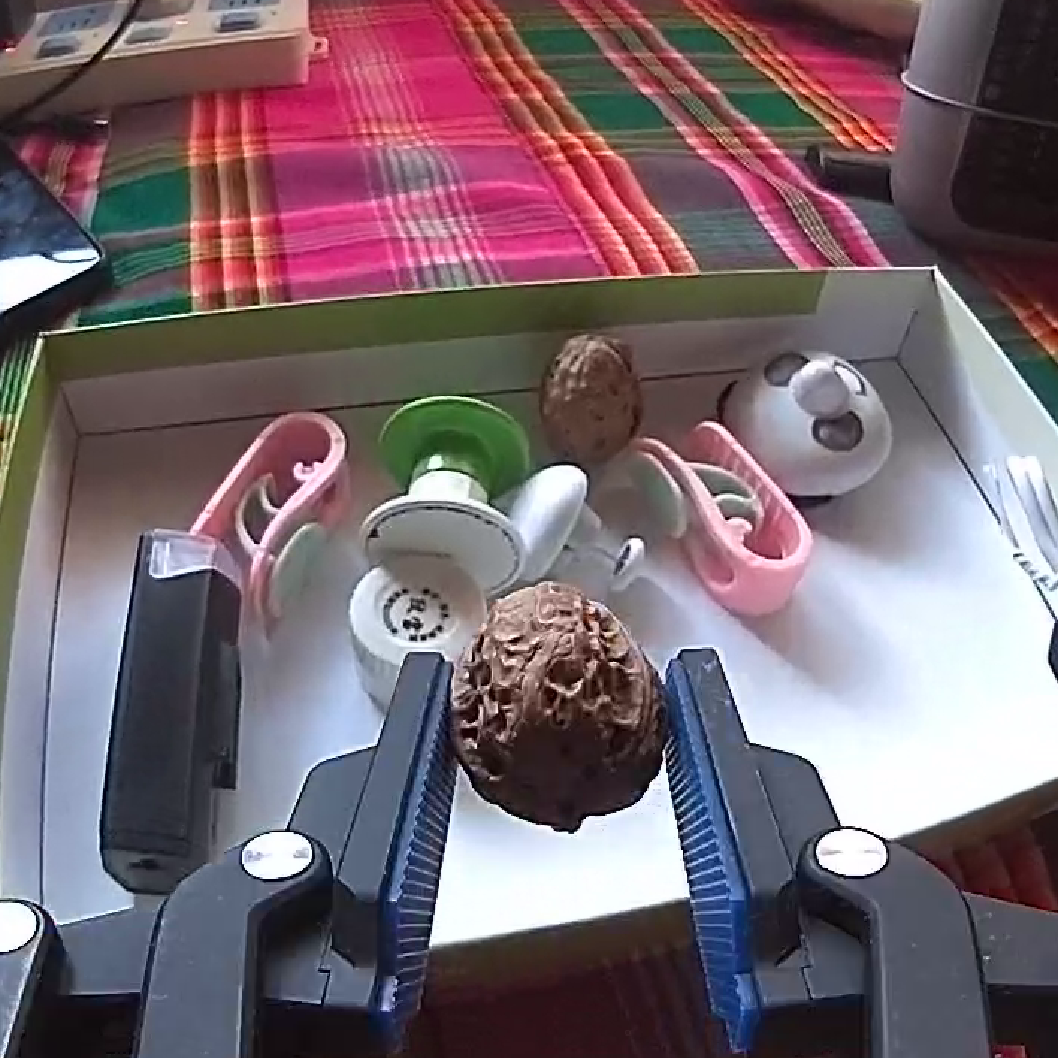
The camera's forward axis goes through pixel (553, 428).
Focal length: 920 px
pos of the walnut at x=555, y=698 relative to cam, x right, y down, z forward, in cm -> [0.0, 2.9, 10.3]
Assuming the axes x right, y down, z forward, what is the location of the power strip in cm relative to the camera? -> [-13.3, -16.9, 34.2]
